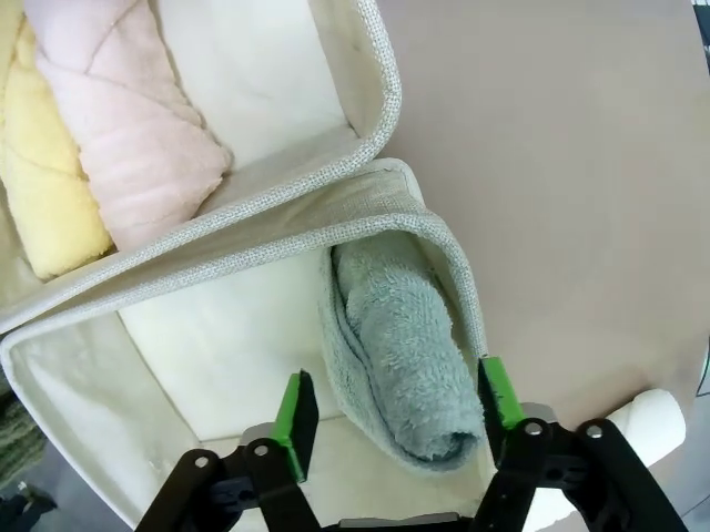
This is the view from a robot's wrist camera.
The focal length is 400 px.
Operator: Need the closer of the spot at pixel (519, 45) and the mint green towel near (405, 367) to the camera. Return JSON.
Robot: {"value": "mint green towel near (405, 367)"}
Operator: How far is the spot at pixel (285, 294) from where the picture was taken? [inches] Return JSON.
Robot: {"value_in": 12.1}
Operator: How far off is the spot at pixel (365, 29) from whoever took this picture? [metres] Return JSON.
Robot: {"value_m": 0.124}
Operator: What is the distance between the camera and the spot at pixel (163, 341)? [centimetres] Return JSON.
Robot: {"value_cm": 32.3}
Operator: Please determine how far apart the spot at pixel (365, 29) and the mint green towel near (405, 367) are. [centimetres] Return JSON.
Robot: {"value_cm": 11.5}
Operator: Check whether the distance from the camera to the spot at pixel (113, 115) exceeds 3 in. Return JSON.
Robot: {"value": true}
